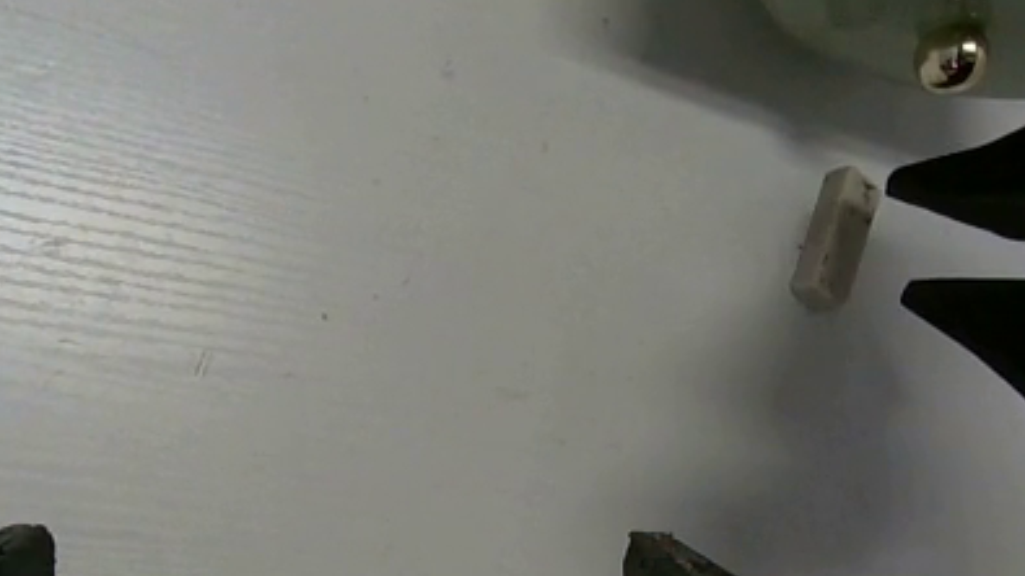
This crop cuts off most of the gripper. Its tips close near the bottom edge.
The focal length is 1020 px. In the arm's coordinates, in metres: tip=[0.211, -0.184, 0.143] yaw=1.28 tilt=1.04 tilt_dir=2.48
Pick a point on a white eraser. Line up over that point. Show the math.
White eraser: at (836, 240)
Where the gripper would land: (87, 523)
Offset right in the picture ≈ 0.276 m
Offset up in the picture ≈ 0.103 m
Picture right, in the arm's axes = (cos(yaw), sin(yaw)) = (cos(1.28), sin(1.28)) = (0.287, 0.958)
Picture up, in the arm's axes = (-sin(yaw), cos(yaw)) = (-0.958, 0.287)
Move = offset right × picture right + offset up × picture up = 0.276 × (0.287, 0.958) + 0.103 × (-0.958, 0.287) = (-0.019, 0.294) m
Target = tip + move = (0.211, -0.184) + (-0.019, 0.294) = (0.192, 0.110) m
Length of the move = √((-0.019)² + 0.294²) = 0.295 m
Lined up before moving (within 0.02 m)? 0.295 ≥ 0.02, so no
